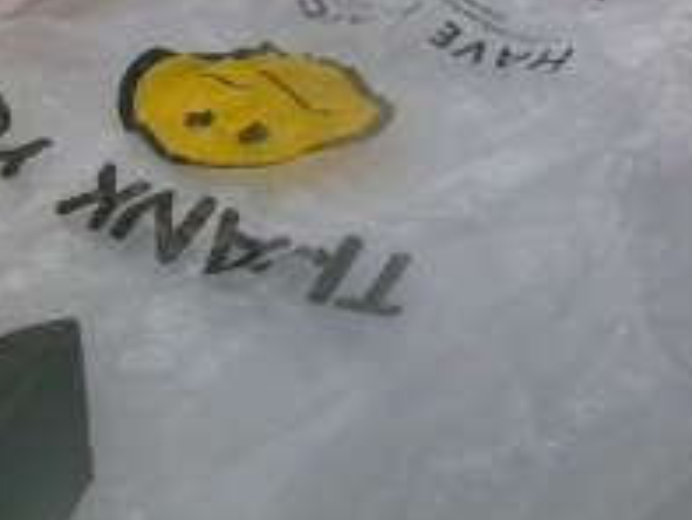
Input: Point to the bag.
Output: 349,412
